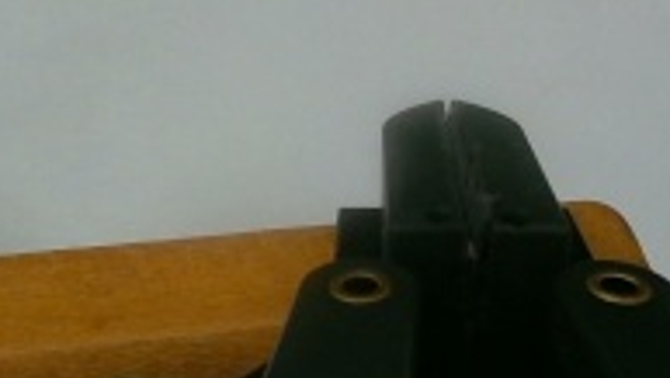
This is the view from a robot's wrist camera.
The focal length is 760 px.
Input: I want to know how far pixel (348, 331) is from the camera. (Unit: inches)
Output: Roughly 2.6 in from the viewpoint.
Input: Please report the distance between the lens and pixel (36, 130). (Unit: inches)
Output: Somewhere near 12.1 in.
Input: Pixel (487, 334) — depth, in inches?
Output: It's about 3.1 in away.
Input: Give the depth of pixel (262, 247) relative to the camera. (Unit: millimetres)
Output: It's 112 mm away.
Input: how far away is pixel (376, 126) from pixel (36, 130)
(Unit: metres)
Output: Looks like 0.136 m.
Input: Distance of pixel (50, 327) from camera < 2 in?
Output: no
